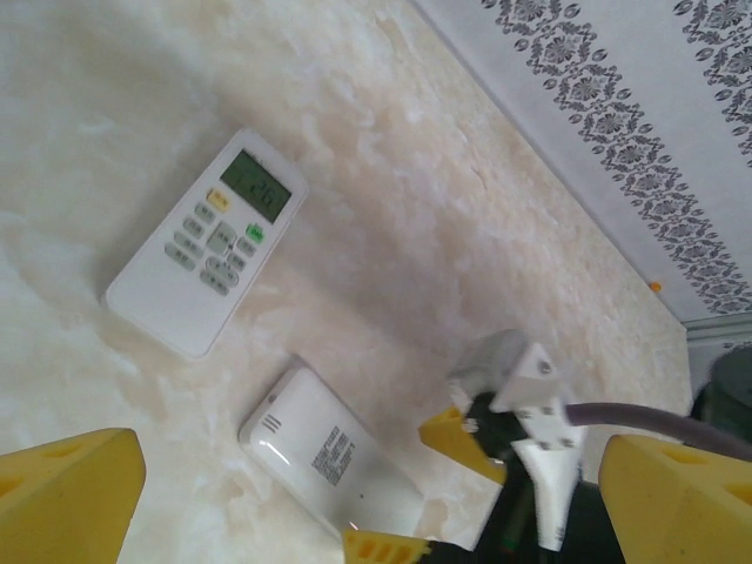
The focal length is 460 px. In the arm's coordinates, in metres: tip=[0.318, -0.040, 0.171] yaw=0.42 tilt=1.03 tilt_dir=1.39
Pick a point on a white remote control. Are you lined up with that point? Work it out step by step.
White remote control: at (179, 290)
Going straight down, the gripper lands at: (125, 447)
Offset right in the image ≈ 0.007 m
Offset up in the image ≈ 0.070 m
Image right, in the arm's axes = (cos(yaw), sin(yaw)) = (cos(0.42), sin(0.42)) = (0.913, 0.408)
Image up, in the arm's axes = (-sin(yaw), cos(yaw)) = (-0.408, 0.913)
Move = offset right · image right + offset up · image up = 0.007 · (0.913, 0.408) + 0.070 · (-0.408, 0.913) = (-0.022, 0.067) m
Goal = tip + move = (0.318, -0.040) + (-0.022, 0.067) = (0.296, 0.027) m
Distance to move = √((-0.022)² + 0.067²) = 0.071 m
Lined up (within 0.02 m)? 0.071 ≥ 0.02, so no
